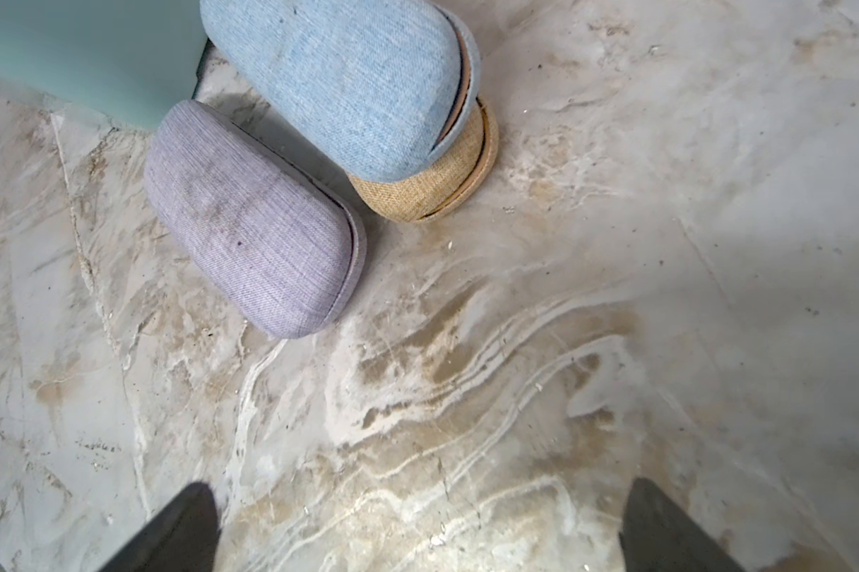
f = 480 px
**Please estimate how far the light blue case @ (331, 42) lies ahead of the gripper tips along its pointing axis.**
11.0 cm

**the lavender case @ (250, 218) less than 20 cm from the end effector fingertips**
yes

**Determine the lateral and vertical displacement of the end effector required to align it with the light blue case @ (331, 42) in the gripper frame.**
left by 3.1 cm; up by 7.0 cm

